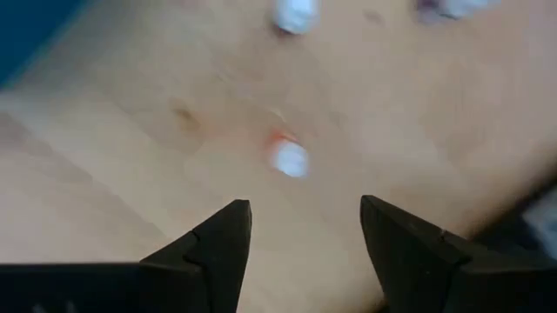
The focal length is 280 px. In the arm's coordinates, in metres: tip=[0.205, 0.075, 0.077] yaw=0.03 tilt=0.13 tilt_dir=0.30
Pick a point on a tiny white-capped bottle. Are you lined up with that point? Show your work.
Tiny white-capped bottle: at (290, 160)
Where the gripper would land: (279, 144)
Gap right in the picture ≈ 0.007 m
Gap up in the picture ≈ -0.010 m
Picture right, in the arm's axes = (cos(yaw), sin(yaw)) = (cos(0.03), sin(0.03)) = (1.000, 0.030)
Picture up, in the arm's axes = (-sin(yaw), cos(yaw)) = (-0.030, 1.000)
Move = gap right × picture right + gap up × picture up = 0.007 × (1.000, 0.030) + (-0.010) × (-0.030, 1.000) = (0.007, -0.010) m
Goal = tip + move = (0.205, 0.075) + (0.007, -0.010) = (0.212, 0.065) m
Distance to move = √(0.007² + (-0.010)²) = 0.012 m
Lined up (within 0.02 m)? 0.012 < 0.02, so yes
